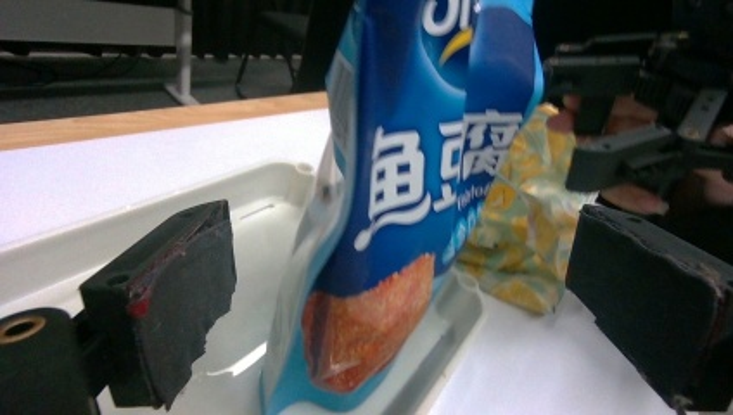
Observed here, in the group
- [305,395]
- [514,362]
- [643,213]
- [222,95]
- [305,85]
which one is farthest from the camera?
[222,95]

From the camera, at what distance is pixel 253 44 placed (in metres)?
2.42

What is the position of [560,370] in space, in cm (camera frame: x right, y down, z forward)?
(14.3, 12.0, 27.5)

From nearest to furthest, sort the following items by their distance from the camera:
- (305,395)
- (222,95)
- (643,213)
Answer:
(305,395) → (643,213) → (222,95)

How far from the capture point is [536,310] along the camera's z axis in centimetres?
30.2

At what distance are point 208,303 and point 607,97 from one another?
0.24 m

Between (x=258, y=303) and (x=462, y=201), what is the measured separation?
5.75 inches

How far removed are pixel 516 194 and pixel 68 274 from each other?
0.30 metres

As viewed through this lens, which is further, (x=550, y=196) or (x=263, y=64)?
(x=263, y=64)

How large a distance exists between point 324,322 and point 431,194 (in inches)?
2.53

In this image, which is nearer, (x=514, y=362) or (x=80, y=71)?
(x=514, y=362)

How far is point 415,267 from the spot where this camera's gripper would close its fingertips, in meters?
0.05

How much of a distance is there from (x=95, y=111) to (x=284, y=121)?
1.44m

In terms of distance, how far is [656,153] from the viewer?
16.0 cm

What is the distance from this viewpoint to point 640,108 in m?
0.22

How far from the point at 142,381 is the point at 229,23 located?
100.56 inches

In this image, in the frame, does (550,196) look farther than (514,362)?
Yes

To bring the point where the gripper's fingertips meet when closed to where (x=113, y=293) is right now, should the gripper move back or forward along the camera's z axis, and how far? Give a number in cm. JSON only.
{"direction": "back", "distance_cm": 5.6}

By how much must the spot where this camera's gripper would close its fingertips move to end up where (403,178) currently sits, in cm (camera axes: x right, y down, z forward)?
(0.4, -1.8, 2.0)

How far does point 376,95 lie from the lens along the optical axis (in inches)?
4.41

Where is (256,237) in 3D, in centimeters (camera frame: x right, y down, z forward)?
(-8.5, 2.3, 29.1)

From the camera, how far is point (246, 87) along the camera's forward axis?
2.09 meters

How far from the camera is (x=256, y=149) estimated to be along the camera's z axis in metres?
0.40

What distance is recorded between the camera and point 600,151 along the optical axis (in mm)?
153

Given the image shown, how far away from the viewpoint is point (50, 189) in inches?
10.72

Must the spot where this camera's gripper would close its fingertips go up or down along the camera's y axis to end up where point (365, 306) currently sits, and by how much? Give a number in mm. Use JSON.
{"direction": "down", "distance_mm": 30}

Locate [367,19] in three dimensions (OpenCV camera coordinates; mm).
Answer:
(0, -51, 101)
